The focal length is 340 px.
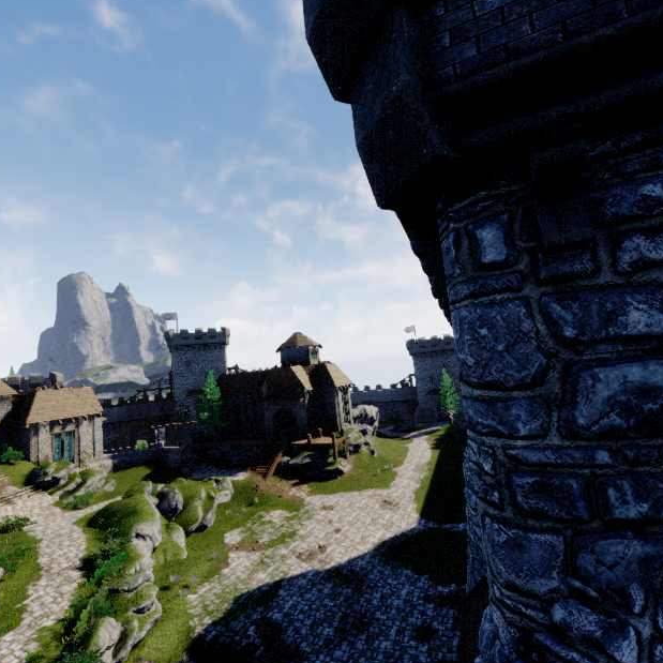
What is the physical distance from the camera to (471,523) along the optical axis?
10283mm

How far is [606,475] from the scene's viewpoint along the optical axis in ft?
8.45

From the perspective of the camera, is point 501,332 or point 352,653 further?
point 352,653

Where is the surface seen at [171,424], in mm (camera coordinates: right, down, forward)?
(-28077, 16487, 60248)

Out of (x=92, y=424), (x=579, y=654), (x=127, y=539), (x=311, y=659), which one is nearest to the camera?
(x=579, y=654)

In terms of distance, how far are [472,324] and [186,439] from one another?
226 feet

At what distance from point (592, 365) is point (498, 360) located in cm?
66

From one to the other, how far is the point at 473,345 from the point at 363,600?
20.5 metres

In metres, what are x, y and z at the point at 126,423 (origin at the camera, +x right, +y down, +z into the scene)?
(-36.78, 16.65, 61.60)

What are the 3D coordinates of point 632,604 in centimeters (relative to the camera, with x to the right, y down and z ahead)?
(213, 194, 240)

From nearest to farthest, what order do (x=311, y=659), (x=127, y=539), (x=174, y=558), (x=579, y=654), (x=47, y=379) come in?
(x=579, y=654)
(x=311, y=659)
(x=127, y=539)
(x=174, y=558)
(x=47, y=379)

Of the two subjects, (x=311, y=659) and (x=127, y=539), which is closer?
(x=311, y=659)

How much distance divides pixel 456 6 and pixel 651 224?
7.50 feet

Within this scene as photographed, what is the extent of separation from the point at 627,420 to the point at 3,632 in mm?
23957

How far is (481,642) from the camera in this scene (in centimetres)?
350

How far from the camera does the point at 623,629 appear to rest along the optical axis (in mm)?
2342

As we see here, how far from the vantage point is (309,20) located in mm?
3618

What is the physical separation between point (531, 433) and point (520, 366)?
54cm

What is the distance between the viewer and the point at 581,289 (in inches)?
107

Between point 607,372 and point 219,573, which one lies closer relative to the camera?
point 607,372

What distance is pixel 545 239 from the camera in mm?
2673

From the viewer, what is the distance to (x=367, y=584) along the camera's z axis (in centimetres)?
1920

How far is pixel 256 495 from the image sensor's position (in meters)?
33.1
